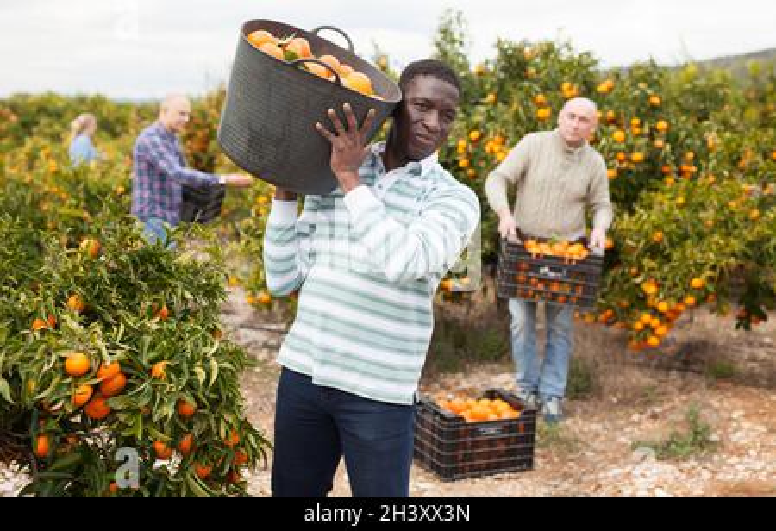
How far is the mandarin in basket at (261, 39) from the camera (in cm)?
222.7
